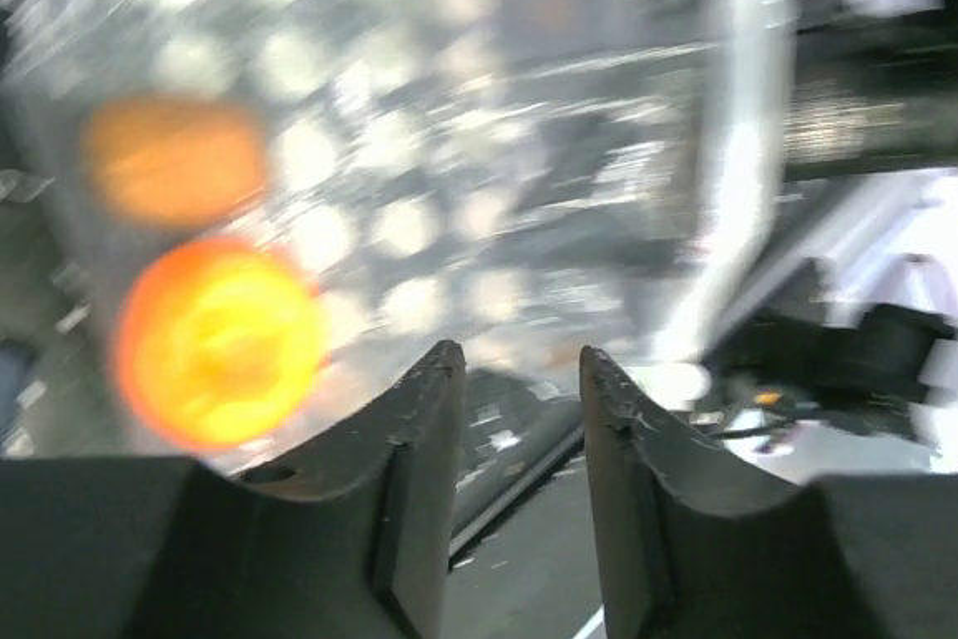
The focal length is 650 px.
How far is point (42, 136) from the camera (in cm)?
25.6
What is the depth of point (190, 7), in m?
0.280
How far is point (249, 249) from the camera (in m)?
0.265
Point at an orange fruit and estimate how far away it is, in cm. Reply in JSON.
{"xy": [219, 342], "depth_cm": 25.3}
